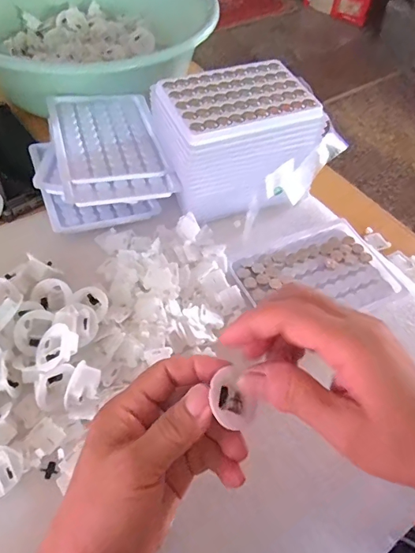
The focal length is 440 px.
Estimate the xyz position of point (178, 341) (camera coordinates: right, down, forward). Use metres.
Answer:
(-0.022, 0.049, 0.332)

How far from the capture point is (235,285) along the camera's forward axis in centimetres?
36.3

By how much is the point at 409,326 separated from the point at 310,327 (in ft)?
0.647

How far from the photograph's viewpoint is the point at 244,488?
28.9 cm

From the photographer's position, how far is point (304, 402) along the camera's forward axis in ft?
0.698

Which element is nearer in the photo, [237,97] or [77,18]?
[237,97]

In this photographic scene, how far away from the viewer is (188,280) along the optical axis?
36.8 cm

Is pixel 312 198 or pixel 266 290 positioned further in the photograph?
pixel 312 198

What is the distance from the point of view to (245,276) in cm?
37.5

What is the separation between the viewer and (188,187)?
0.379 metres

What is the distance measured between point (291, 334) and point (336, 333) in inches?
0.85

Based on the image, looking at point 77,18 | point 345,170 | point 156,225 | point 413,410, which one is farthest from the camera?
point 345,170

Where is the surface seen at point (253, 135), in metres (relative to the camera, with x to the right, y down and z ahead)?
(0.038, -0.115, 0.359)

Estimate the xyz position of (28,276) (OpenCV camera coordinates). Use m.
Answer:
(-0.142, 0.000, 0.349)

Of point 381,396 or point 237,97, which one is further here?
point 237,97

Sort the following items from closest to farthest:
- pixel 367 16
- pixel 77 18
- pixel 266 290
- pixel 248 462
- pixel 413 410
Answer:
pixel 413 410 < pixel 248 462 < pixel 266 290 < pixel 77 18 < pixel 367 16

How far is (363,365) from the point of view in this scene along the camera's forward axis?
0.207 metres

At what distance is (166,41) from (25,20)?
183 mm

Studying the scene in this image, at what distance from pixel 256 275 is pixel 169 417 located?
17.2cm

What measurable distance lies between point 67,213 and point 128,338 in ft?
0.471

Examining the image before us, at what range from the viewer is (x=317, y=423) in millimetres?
211

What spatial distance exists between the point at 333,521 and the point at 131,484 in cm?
14.7

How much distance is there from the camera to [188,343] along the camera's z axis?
1.083 feet
